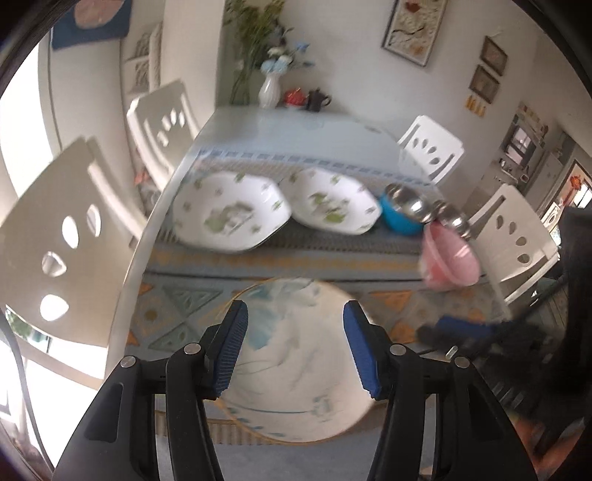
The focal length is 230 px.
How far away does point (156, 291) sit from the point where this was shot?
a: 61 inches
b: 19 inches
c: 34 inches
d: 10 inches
d
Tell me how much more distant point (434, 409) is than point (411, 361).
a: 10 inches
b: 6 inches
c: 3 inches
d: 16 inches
b
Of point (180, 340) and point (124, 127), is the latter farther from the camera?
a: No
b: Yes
b
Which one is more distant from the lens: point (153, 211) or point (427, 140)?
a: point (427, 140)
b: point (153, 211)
a
